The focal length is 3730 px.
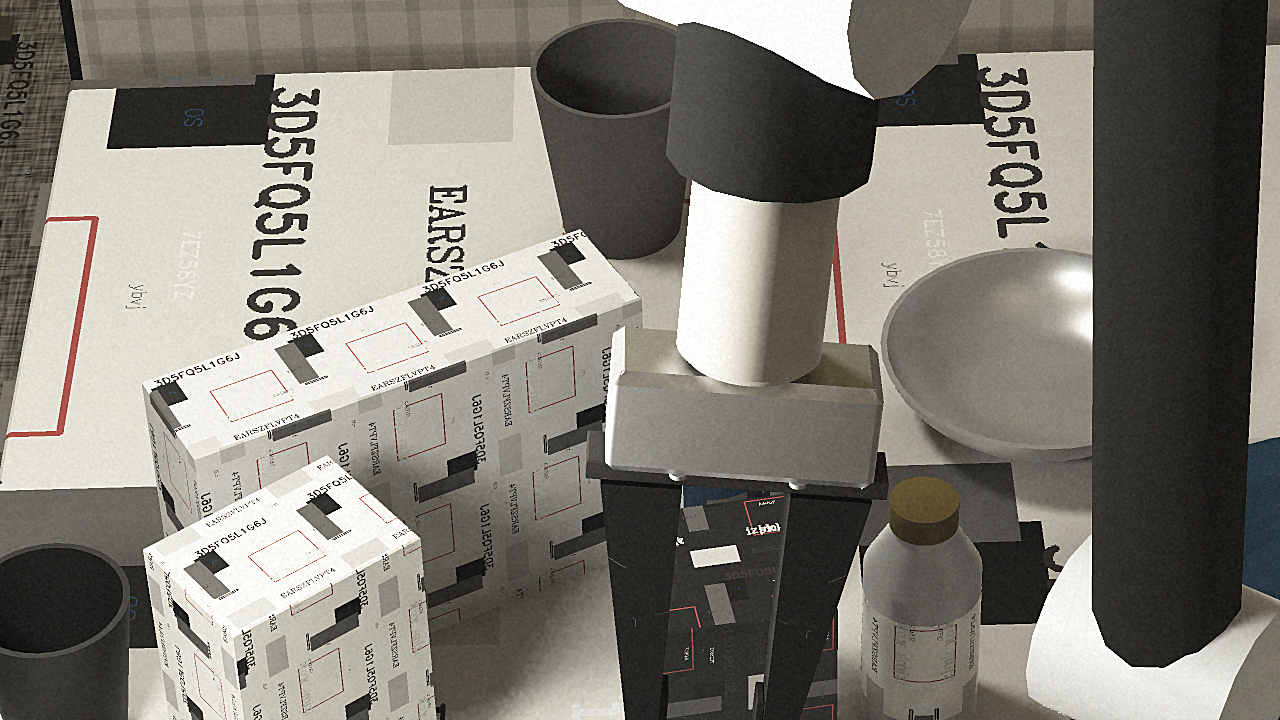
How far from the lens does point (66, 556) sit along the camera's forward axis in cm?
165.2

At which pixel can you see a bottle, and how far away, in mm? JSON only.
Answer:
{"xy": [921, 610], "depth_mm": 1607}

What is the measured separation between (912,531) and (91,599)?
0.368 metres

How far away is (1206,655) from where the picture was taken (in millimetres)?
1393

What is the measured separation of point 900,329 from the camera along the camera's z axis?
184.2 centimetres

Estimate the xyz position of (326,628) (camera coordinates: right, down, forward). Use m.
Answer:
(-0.129, 0.110, 1.534)

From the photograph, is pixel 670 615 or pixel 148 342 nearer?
pixel 670 615

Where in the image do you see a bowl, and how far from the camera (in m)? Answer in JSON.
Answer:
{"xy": [1000, 352], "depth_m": 1.863}

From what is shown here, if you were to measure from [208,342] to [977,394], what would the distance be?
390 millimetres

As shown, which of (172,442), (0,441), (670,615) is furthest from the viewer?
(0,441)

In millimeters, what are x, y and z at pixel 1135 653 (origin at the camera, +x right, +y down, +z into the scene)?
(186, 110, 1399)

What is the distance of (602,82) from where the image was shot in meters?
1.943

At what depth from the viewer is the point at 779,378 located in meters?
1.034

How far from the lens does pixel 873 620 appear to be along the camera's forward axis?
162.7cm

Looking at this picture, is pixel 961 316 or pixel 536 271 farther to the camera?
pixel 961 316

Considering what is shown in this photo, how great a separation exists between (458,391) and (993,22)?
627 mm

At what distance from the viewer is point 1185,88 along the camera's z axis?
3.943ft

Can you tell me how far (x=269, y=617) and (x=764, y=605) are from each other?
0.683 ft

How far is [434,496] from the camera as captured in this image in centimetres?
167.4
